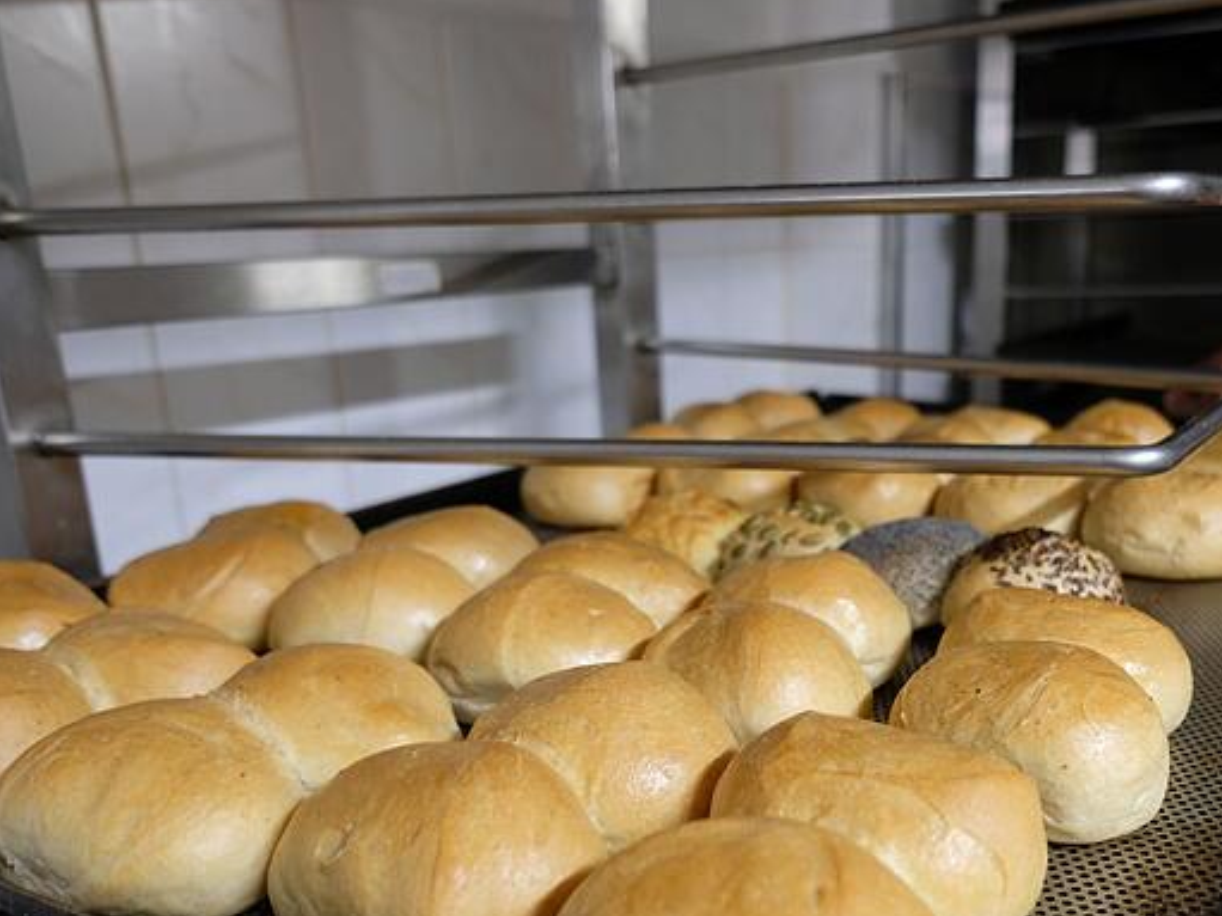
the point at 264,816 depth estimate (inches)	16
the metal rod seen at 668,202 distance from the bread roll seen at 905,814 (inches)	9
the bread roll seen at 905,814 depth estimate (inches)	15
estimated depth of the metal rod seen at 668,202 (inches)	18
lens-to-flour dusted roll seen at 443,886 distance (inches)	14
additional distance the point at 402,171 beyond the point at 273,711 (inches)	15
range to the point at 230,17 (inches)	28
